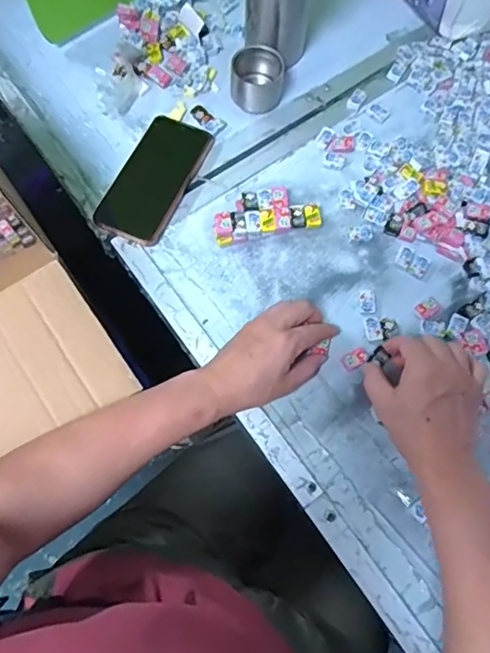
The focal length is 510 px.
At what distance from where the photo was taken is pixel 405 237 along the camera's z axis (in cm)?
58.5

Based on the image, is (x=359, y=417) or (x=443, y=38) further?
(x=443, y=38)

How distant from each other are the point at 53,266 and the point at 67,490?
241mm

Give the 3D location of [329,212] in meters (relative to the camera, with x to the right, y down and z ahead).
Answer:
(0.099, -0.132, 0.599)

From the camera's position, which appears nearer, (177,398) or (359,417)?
(177,398)

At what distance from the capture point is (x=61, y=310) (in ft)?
1.672

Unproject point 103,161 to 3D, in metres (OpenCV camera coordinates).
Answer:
(-0.170, -0.199, 0.620)

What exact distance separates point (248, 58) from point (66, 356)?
0.410 m

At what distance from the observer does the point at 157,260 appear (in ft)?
1.912

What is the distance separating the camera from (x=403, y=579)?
1.559 feet

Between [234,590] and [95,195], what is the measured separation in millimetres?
445

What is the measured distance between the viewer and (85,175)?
61.7cm

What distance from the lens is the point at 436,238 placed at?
57.9 centimetres

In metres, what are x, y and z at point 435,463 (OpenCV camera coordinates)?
(0.151, 0.109, 0.408)

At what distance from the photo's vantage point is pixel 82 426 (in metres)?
0.432

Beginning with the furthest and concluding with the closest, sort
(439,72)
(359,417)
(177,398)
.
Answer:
(439,72) > (359,417) > (177,398)

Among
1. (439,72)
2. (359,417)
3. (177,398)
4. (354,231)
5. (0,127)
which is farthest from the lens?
(0,127)

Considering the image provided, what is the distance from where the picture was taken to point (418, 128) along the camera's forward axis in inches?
25.06

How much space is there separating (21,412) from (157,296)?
181 mm

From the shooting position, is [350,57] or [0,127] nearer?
[350,57]

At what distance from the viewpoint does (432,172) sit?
0.596 metres

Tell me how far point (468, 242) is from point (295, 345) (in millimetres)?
245

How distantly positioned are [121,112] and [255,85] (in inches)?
6.61
